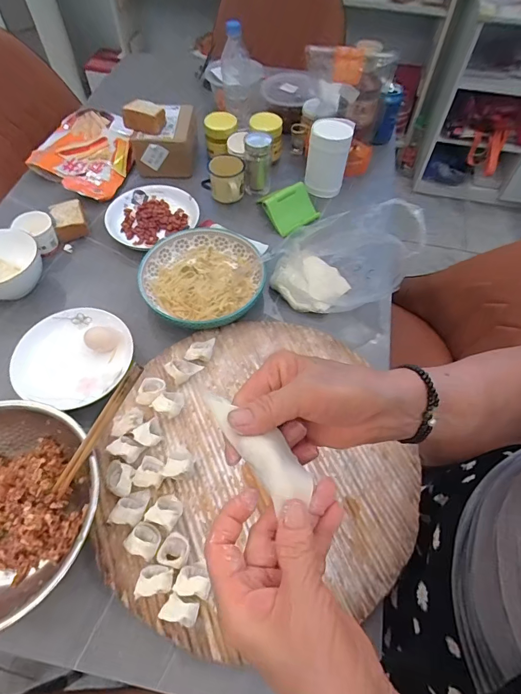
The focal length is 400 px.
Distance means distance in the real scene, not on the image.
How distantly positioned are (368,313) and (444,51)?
6.890 feet

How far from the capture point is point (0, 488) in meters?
0.49

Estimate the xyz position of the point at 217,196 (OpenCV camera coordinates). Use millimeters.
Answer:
(-90, -315, 832)

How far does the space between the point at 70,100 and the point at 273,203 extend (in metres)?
0.83

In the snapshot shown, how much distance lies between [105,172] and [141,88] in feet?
2.31

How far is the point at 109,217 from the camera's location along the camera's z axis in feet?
2.47

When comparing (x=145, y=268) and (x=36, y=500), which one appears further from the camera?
(x=145, y=268)

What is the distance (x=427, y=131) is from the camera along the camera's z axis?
2.15m

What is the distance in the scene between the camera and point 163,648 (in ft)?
1.48

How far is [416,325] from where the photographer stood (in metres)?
0.97

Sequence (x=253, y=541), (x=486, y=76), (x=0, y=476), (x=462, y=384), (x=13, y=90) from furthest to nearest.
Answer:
(x=486, y=76), (x=13, y=90), (x=0, y=476), (x=462, y=384), (x=253, y=541)

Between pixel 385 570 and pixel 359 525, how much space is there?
0.05m

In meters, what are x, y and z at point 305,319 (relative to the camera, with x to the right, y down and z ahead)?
(0.078, -0.048, 0.689)

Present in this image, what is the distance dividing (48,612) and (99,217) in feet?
2.16

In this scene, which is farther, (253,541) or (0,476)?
(0,476)

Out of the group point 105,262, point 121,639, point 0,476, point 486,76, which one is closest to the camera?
point 121,639

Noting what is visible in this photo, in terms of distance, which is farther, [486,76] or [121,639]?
[486,76]

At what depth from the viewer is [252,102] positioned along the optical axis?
936 mm

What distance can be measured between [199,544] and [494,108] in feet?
6.81

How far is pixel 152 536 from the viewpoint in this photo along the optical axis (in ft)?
1.54

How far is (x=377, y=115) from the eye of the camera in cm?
89.1

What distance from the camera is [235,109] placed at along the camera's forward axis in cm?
97.0

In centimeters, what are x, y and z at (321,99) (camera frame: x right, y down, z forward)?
(13.2, -53.5, 86.1)
